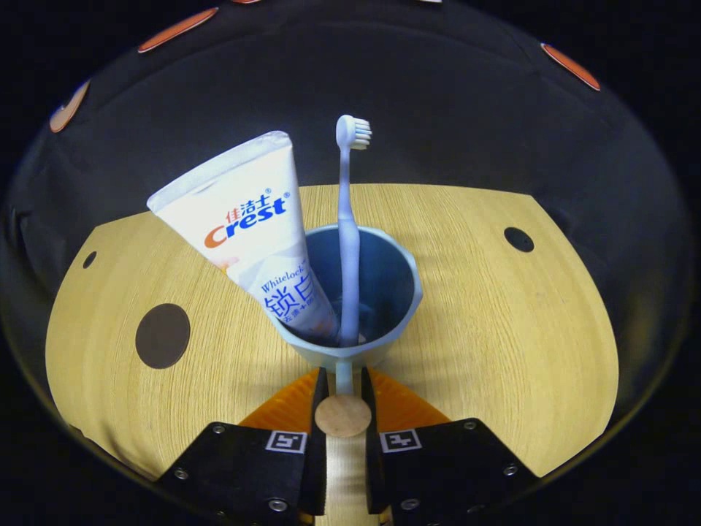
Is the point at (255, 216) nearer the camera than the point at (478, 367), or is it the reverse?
the point at (255, 216)
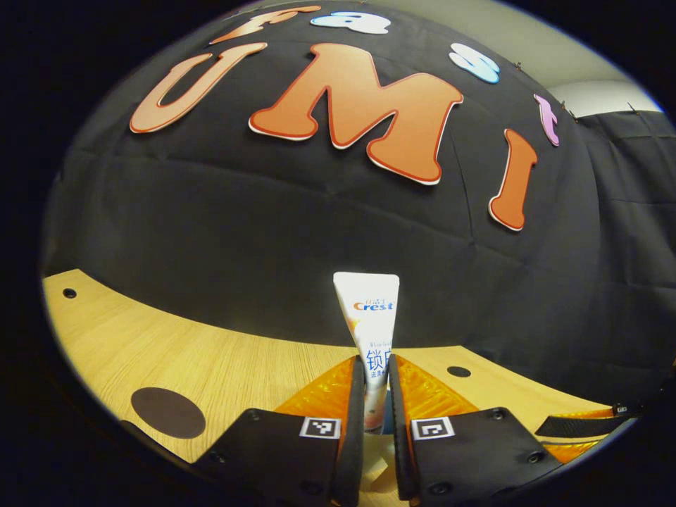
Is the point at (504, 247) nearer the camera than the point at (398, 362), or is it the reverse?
the point at (398, 362)
